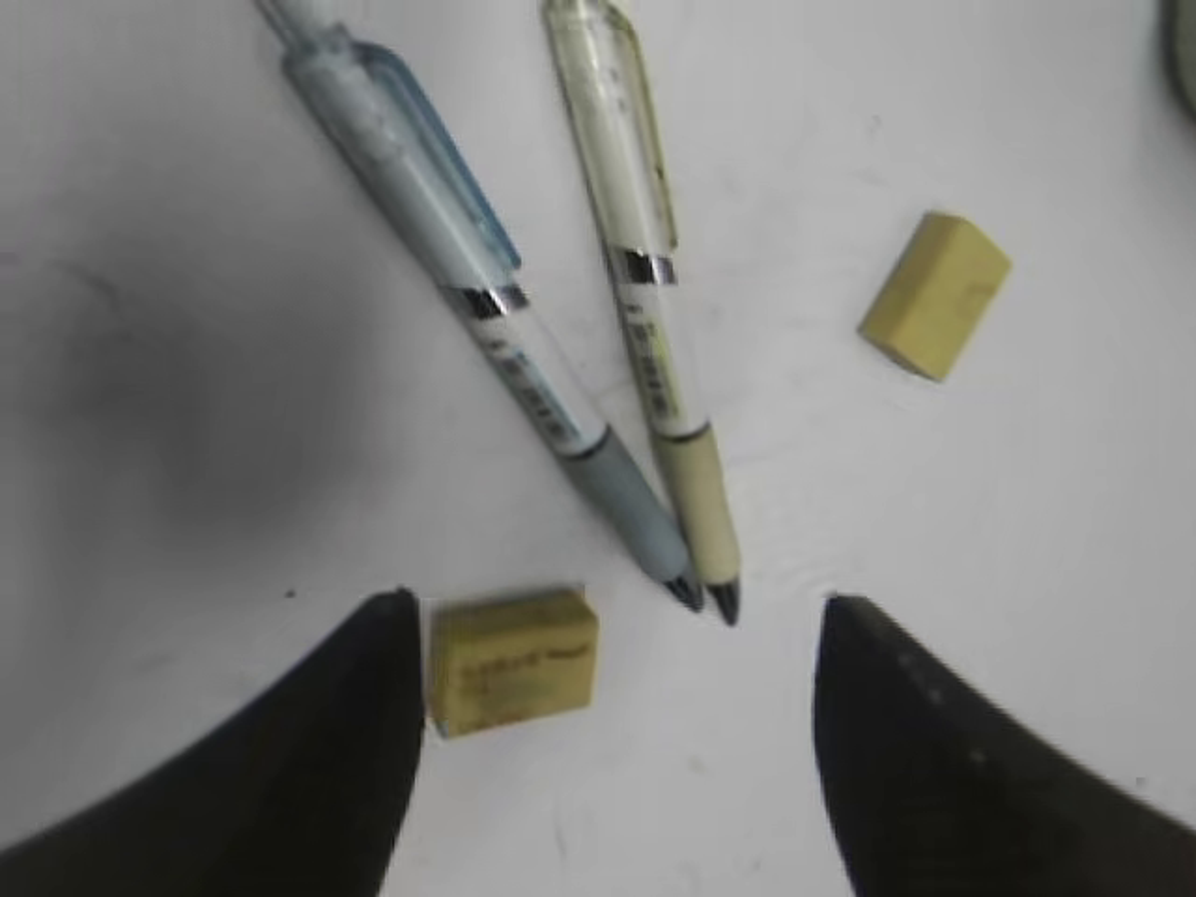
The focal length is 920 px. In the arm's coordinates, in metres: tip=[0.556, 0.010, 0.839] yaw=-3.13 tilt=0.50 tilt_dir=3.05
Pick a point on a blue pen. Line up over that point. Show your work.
Blue pen: pixel (492, 307)
Spot straight below the gripper: (456, 467)
Offset right in the picture ≈ 0.005 m
Offset up in the picture ≈ 0.032 m
Picture right, in the arm's axes = (cos(yaw), sin(yaw)) = (cos(-3.13), sin(-3.13)) = (-1.000, -0.012)
Picture up, in the arm's axes = (-sin(yaw), cos(yaw)) = (0.012, -1.000)
Move = offset right * picture right + offset up * picture up = 0.005 * (-1.000, -0.012) + 0.032 * (0.012, -1.000) = (-0.005, -0.032) m
Target = tip + move = (0.556, 0.010) + (-0.005, -0.032) = (0.551, -0.022) m
Distance to move = sqrt((-0.005)^2 + (-0.032)^2) = 0.032 m
Lined up before the move (within 0.02 m)? 0.032 >= 0.02, so no
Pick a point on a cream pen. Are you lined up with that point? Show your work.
Cream pen: pixel (645, 307)
Spot straight below the gripper: (456, 467)
Offset right in the picture ≈ 0.035 m
Offset up in the picture ≈ 0.028 m
Picture right, in the arm's axes = (cos(yaw), sin(yaw)) = (cos(-3.13), sin(-3.13)) = (-1.000, -0.012)
Picture up, in the arm's axes = (-sin(yaw), cos(yaw)) = (0.012, -1.000)
Move = offset right * picture right + offset up * picture up = 0.035 * (-1.000, -0.012) + 0.028 * (0.012, -1.000) = (-0.035, -0.028) m
Target = tip + move = (0.556, 0.010) + (-0.035, -0.028) = (0.521, -0.018) m
Distance to move = sqrt((-0.035)^2 + (-0.028)^2) = 0.045 m
Lined up (within 0.02 m)? 0.045 >= 0.02, so no
